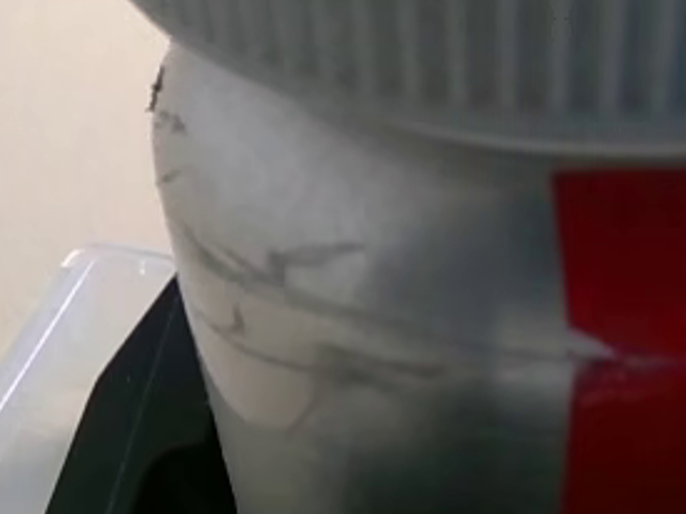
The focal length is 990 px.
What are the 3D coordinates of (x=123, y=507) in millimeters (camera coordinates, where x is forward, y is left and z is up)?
(79, 16, -19)

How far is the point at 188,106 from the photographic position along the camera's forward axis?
6.5cm

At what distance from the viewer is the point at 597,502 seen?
0.203 feet

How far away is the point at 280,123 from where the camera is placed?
5.9 centimetres

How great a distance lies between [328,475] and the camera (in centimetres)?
6.9

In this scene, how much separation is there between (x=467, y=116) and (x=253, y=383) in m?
0.03

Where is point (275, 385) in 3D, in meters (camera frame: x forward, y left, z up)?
(0.067, 0.004, -0.008)

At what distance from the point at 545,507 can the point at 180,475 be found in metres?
0.03

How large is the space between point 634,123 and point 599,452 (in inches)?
0.84

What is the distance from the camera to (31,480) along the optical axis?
0.26 m

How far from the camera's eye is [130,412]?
8.7cm

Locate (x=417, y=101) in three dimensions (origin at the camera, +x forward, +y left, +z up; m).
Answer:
(0.051, -0.004, 0.008)

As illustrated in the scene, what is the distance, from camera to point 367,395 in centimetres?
6.3

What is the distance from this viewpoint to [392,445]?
0.211 ft

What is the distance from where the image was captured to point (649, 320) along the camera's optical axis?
0.06 meters

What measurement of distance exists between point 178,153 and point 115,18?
0.39 metres
